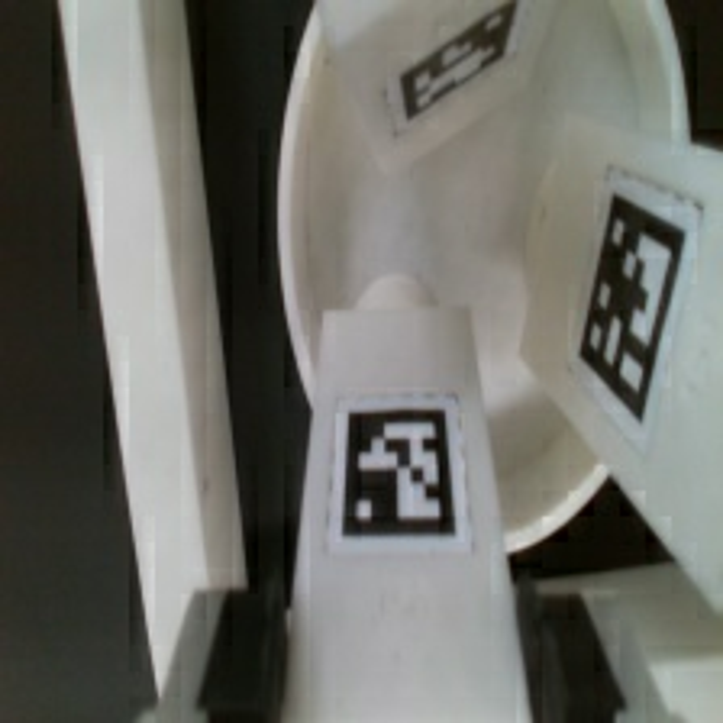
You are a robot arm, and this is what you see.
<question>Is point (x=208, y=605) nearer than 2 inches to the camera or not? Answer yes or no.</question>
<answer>no</answer>
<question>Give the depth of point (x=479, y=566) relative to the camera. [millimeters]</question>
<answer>77 millimeters</answer>
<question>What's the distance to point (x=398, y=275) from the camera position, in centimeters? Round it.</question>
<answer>16 centimeters</answer>
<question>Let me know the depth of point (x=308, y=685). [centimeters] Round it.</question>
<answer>7 centimeters</answer>
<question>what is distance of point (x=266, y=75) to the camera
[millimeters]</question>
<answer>154 millimeters</answer>
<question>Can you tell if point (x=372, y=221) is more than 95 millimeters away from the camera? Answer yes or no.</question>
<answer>yes</answer>
